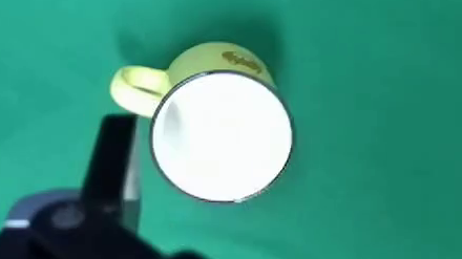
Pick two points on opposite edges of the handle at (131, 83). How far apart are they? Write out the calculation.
True size ≈ 3.6 cm
Edge pixels: (114, 75), (160, 98)
Size in the image = √((160 − 114)² + (98 − 75)²) = 51 px
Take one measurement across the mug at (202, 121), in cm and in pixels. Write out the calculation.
True size ≈ 9.3 cm
Edge pixels: (152, 155), (271, 77)
Size in the image = √((271 − 152)² + (155 − 77)²) = 142 px
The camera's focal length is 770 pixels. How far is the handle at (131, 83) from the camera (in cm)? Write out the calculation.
Distance from the camera = focal length × true size ÷ size in the image = 770 × 3.6 ÷ 51 = 54.4 cm
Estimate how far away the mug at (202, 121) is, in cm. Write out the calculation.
Distance from the camera = focal length × true size ÷ size in the image = 770 × 9.3 ÷ 142 = 50.4 cm
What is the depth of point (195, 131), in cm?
50.1
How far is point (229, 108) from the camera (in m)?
0.50
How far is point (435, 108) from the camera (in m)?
0.60
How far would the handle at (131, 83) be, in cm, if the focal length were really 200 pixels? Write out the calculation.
Distance from the camera = focal length × true size ÷ size in the image = 200 × 3.6 ÷ 51 = 14.1 cm
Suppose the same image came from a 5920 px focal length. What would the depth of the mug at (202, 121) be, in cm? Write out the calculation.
Distance from the camera = focal length × true size ÷ size in the image = 5920 × 9.3 ÷ 142 = 387.7 cm
